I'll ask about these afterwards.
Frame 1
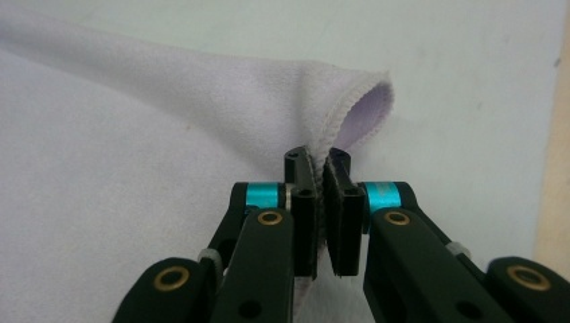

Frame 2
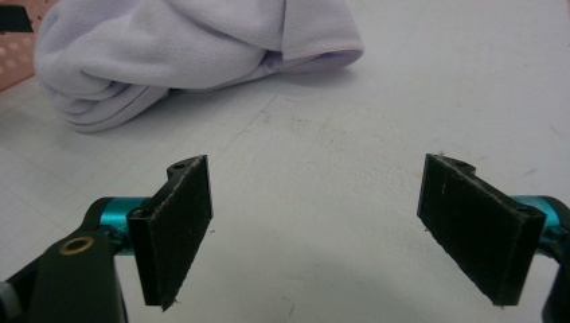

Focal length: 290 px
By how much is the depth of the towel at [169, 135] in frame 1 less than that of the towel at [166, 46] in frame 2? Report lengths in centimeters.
5.2
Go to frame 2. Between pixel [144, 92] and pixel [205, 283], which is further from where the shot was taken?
pixel [144, 92]
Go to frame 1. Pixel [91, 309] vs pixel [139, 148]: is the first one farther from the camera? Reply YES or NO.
NO
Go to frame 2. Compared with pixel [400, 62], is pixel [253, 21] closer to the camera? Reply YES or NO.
YES
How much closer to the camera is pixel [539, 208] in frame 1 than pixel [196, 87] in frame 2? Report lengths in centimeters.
12.1
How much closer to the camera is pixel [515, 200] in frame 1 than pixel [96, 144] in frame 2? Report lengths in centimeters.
12.3
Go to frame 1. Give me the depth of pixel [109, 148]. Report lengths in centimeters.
16.0
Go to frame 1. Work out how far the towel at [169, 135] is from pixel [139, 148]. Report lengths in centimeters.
1.7
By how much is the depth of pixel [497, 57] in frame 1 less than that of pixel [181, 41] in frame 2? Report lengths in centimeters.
5.7
